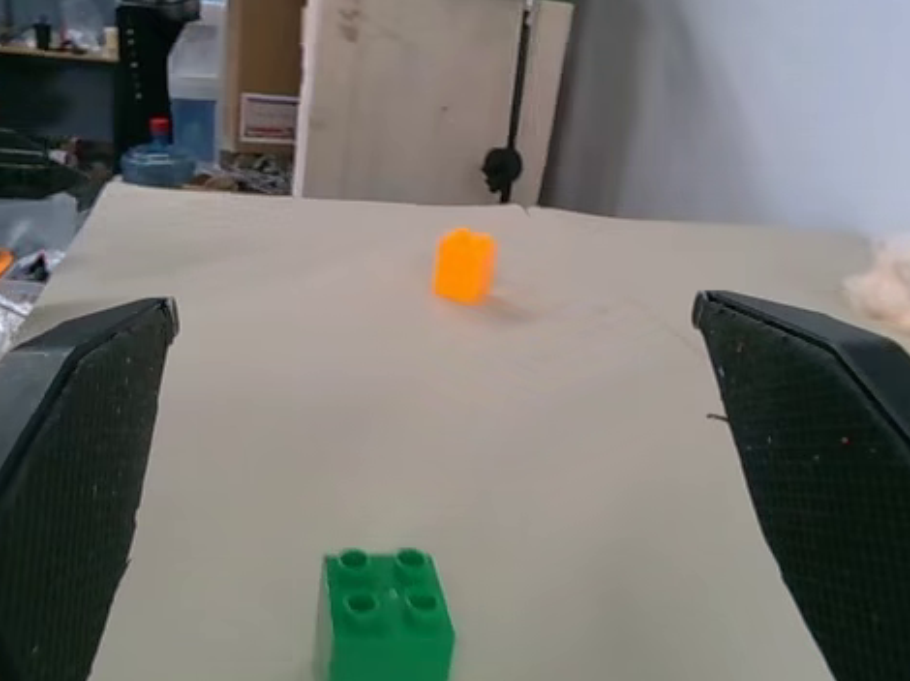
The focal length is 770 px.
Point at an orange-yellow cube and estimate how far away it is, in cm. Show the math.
Pixel: (465, 254)
Opposite edges: (460, 300), (468, 231)
Apparent size = √((468 - 460)² + (300 - 231)²) = 69 px
Actual size ≈ 4.7 cm
Distance from the camera = focal length × actual size / apparent size = 770 × 4.7 / 69 = 52.4 cm
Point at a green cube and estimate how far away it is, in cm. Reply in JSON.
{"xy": [384, 618], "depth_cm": 19.7}
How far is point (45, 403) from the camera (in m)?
0.068
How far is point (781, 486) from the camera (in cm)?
8.3
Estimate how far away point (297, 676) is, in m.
0.223
